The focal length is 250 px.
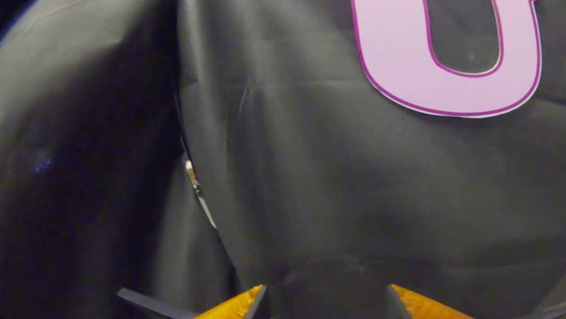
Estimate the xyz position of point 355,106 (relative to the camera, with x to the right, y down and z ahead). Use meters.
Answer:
(0.088, -0.079, 0.304)

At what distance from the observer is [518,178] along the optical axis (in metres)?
0.240

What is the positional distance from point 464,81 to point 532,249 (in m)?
0.344

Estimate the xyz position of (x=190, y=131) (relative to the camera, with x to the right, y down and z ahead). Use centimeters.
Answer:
(-14.0, -5.0, 35.9)

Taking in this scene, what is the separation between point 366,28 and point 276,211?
1.059 feet

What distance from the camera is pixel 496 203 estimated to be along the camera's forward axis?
266mm

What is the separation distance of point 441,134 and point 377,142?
0.086 metres

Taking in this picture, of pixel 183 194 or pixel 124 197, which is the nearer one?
pixel 124 197

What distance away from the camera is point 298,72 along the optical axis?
1.009 feet

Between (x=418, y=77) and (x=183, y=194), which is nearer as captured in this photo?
(x=418, y=77)

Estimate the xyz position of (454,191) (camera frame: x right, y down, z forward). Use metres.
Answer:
(0.237, 0.045, 0.290)

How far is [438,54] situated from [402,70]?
0.177 feet

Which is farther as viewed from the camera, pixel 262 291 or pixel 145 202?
pixel 145 202

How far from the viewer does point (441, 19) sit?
0.711ft

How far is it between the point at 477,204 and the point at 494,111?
0.159m

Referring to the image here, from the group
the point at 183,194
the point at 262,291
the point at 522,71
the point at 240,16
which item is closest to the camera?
the point at 262,291

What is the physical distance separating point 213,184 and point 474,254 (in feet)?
1.445

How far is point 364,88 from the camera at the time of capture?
29.2 centimetres

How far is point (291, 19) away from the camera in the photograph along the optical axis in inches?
11.08

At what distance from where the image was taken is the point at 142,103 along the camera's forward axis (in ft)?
1.015

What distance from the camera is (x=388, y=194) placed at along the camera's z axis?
0.329 meters

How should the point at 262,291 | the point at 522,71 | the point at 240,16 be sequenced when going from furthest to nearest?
the point at 240,16, the point at 522,71, the point at 262,291

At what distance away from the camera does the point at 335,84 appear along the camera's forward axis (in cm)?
30.1
